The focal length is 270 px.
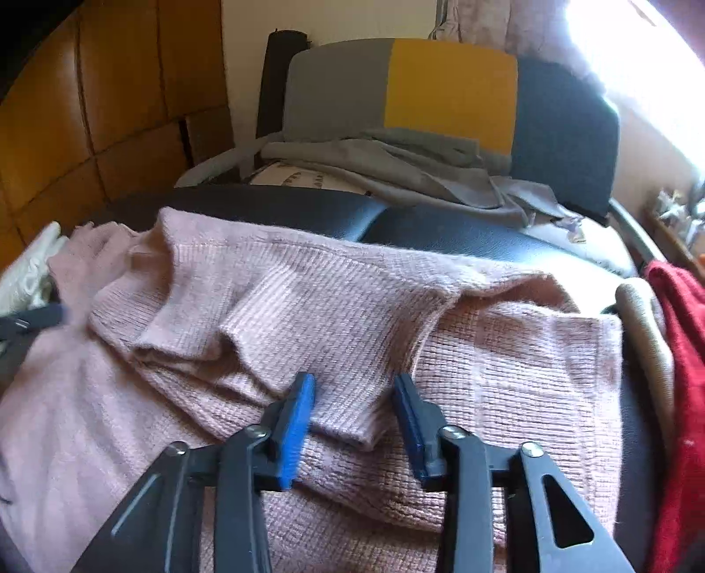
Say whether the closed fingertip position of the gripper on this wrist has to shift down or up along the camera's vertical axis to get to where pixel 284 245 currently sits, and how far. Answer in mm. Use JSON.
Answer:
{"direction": "up", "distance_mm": 78}

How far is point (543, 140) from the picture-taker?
503 millimetres

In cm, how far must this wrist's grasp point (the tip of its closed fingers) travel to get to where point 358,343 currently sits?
1.8

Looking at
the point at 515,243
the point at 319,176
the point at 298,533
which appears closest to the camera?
the point at 298,533

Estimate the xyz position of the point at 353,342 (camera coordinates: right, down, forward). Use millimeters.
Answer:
(1, 20, 137)

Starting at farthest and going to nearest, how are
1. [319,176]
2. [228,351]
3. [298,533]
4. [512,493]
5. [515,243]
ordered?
[319,176] → [515,243] → [228,351] → [298,533] → [512,493]

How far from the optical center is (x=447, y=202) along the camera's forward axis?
506 millimetres

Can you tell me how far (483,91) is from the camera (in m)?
0.511

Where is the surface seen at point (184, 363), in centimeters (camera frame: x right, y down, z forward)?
(-9.3, 3.4, 12.9)

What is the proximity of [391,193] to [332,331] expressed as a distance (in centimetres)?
48.1

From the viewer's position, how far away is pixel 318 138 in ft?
2.524

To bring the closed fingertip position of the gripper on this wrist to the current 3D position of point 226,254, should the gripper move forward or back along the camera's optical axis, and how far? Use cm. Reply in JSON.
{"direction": "forward", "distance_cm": 6.0}

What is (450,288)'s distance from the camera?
138 millimetres

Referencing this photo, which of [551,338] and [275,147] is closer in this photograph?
[551,338]

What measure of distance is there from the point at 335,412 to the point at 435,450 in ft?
0.170

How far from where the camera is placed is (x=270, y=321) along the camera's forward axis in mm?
144

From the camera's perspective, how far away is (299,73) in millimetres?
678

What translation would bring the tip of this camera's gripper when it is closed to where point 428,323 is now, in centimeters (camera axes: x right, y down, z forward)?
(3.7, -2.6, 0.1)

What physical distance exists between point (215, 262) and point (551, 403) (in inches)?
9.37

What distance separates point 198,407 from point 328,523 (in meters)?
0.083

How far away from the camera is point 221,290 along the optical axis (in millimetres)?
167

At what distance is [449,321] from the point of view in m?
0.146

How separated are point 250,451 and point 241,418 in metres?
0.051

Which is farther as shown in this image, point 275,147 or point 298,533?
point 275,147

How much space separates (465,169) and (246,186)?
0.524 m

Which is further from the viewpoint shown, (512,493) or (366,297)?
(366,297)

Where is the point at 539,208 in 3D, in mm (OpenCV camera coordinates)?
(427, -212, 475)
